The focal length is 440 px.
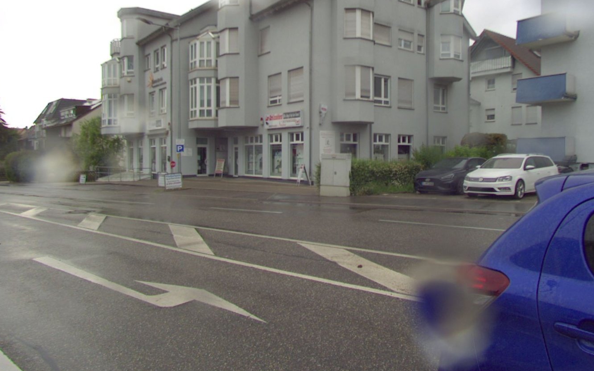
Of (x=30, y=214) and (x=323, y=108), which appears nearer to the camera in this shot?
(x=30, y=214)

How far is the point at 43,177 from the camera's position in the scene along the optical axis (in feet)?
125

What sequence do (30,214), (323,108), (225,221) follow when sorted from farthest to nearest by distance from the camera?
(323,108)
(30,214)
(225,221)

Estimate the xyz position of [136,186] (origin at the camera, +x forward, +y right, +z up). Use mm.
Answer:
(26759, -9517, -16)

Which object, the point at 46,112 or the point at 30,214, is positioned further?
the point at 46,112

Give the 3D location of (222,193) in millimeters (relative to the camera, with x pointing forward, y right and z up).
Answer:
(20083, -3305, -343)

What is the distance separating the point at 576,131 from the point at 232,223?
54.1 ft

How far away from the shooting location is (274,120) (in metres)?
24.4

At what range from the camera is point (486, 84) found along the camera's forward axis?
3921cm

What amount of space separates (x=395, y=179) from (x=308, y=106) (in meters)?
6.26

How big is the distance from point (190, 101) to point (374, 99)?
1191 centimetres

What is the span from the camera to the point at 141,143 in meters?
34.3

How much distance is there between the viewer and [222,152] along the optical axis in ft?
100

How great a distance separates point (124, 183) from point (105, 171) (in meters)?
13.5

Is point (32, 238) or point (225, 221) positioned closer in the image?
point (32, 238)

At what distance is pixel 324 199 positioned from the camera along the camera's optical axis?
648 inches

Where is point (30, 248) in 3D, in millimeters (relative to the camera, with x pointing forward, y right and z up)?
(8127, -4738, -1091)

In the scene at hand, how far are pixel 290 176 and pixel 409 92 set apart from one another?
350 inches

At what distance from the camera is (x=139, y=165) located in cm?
3477

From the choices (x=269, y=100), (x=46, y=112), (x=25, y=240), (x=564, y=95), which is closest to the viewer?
(x=25, y=240)

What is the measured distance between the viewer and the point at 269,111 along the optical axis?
2505cm

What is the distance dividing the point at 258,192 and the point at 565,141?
1328 centimetres

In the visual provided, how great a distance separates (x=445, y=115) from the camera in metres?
28.1
